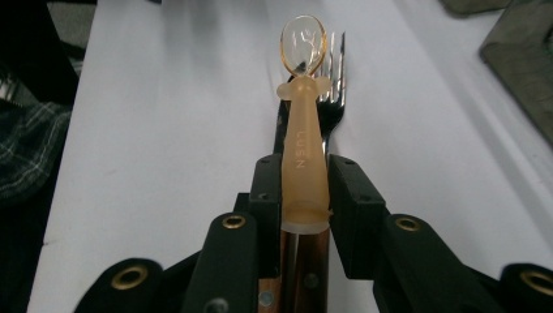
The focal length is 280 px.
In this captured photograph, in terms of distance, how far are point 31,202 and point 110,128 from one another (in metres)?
0.121

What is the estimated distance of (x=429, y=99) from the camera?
169mm

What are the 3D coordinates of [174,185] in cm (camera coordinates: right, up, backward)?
(-5.5, -1.6, -15.2)

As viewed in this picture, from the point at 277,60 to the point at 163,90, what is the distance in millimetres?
78

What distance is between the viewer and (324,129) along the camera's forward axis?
0.524ft

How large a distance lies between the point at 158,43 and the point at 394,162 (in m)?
0.184

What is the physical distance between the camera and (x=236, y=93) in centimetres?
18.1

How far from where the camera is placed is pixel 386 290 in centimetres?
6.6

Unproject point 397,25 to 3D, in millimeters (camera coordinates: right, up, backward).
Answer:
(87, 95, -204)

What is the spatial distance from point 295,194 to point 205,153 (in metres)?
0.089

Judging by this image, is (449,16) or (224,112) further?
(449,16)

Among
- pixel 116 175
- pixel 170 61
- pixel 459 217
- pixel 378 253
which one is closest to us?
pixel 378 253

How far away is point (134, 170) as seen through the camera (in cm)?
15.8

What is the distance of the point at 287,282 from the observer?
111 mm

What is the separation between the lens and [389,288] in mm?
65

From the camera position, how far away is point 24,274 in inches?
8.22

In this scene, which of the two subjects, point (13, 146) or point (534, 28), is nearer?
point (534, 28)

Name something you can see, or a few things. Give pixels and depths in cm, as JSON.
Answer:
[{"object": "fork", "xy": [333, 72], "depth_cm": 18.4}, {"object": "translucent amber silicone spoon", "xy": [303, 140], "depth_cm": 10.6}]
